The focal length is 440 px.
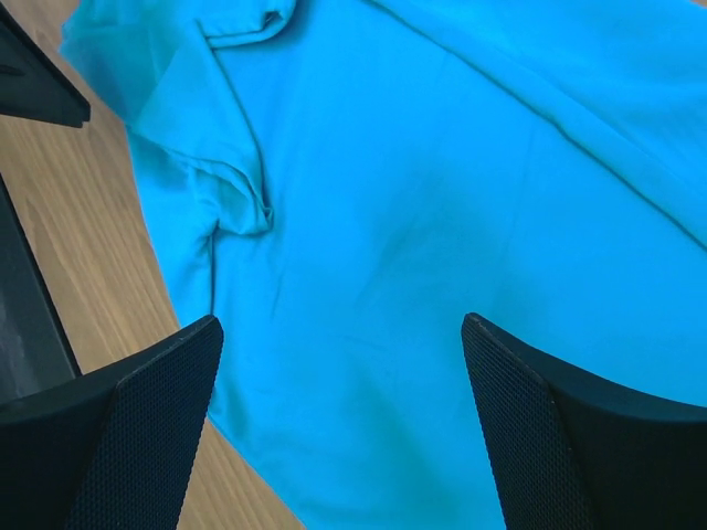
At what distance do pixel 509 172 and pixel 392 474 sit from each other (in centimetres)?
18.6

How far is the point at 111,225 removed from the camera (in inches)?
13.68

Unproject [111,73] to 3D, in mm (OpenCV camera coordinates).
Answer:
(-190, -150, 332)

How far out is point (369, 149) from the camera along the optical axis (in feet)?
0.889

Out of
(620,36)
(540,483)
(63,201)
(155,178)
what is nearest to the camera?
(540,483)

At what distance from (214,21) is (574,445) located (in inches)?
13.90

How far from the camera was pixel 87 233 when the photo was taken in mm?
356

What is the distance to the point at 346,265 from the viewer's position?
272mm

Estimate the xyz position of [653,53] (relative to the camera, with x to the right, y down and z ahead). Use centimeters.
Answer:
(15.2, -10.9, 21.9)

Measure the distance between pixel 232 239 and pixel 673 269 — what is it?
26.0cm

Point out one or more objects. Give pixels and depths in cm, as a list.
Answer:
- cloth [420, 199]: 25.8 cm

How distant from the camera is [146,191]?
325mm

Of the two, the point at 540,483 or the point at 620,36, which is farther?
the point at 620,36

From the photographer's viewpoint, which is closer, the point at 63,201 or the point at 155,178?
the point at 155,178

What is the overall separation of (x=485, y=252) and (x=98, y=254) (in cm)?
30.2

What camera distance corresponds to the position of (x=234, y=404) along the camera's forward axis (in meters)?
0.292

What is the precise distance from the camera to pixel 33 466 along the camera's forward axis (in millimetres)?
64

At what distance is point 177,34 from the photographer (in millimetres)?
324
